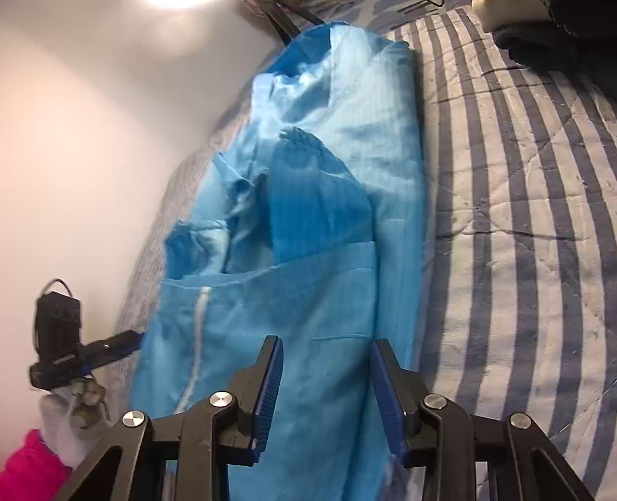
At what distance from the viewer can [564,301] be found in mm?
79

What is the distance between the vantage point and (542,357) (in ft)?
0.253

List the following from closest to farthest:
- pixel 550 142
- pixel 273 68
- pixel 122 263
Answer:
pixel 550 142
pixel 273 68
pixel 122 263

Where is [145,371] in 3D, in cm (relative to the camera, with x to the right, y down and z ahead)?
(-16.0, 11.5, 23.9)

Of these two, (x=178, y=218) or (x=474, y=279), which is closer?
(x=474, y=279)

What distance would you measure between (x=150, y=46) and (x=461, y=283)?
0.868 meters

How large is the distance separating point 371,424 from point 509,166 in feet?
0.452

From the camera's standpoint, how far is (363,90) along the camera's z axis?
202mm

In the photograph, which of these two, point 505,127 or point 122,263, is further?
point 122,263

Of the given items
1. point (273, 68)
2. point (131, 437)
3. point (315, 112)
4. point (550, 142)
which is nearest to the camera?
point (131, 437)

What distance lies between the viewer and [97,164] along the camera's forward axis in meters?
0.495

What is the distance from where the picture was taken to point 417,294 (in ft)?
0.402

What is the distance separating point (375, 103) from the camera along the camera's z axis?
0.609 feet

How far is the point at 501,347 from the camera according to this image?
90mm

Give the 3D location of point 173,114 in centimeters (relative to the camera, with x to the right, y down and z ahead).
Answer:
(-33.9, -34.4, 63.1)

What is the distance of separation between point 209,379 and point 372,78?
24.7 centimetres

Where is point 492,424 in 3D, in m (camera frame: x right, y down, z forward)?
(0.052, 0.049, 0.061)

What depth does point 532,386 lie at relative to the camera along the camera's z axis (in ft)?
0.245

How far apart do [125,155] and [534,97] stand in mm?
699

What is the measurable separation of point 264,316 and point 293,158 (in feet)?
0.268

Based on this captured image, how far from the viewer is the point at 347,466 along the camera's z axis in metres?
0.099

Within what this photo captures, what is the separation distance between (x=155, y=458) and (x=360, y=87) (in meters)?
0.252

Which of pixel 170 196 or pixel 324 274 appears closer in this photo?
pixel 324 274
